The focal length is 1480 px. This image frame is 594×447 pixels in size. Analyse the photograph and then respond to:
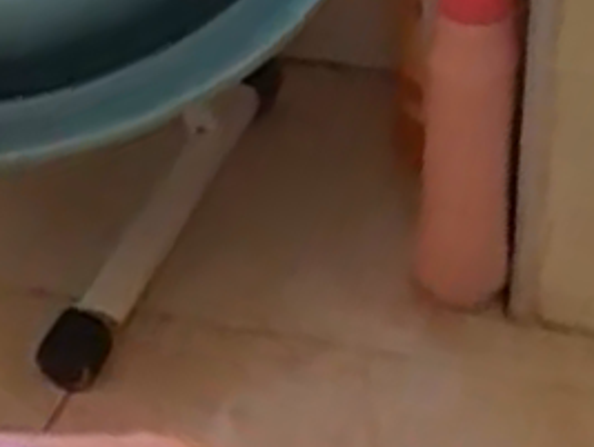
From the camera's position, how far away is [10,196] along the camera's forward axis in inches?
33.05

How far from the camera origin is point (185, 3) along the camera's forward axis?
2.242 feet

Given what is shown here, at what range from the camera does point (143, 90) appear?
2.198 feet

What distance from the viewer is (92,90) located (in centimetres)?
65.6

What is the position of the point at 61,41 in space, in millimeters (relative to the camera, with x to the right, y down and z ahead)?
(-107, -82, 672)

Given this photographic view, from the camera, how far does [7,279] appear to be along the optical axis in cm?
83.7

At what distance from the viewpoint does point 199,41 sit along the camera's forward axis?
67.0cm

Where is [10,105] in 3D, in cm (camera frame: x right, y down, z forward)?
(-12.5, -5.1, 64.8)

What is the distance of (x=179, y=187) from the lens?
87.8 centimetres

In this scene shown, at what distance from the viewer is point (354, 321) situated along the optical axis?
0.830 m

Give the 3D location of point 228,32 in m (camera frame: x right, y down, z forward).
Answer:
(-0.031, -0.086, 0.676)

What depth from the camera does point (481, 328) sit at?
0.776m
